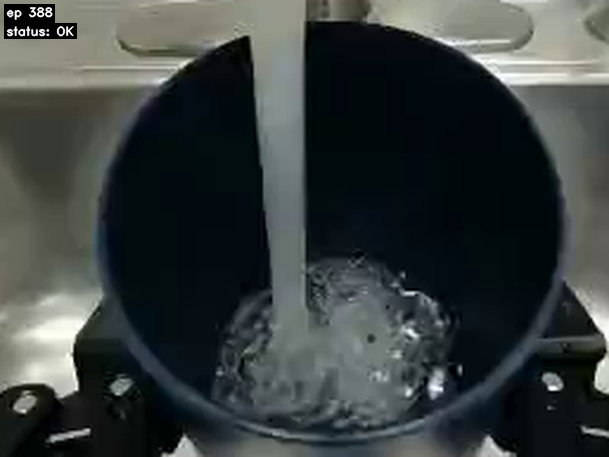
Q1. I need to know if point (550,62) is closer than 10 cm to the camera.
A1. No.

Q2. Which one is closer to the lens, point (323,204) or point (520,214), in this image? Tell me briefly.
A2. Point (520,214) sits closer.

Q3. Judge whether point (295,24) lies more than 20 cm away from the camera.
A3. No.

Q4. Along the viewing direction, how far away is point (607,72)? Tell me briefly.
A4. Depth: 28.7 cm.

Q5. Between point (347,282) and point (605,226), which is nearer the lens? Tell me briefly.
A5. Pretty sure it's point (347,282).

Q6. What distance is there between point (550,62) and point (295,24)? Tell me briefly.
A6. roughly 23.8 cm

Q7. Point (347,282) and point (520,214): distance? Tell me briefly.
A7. 7.0 cm

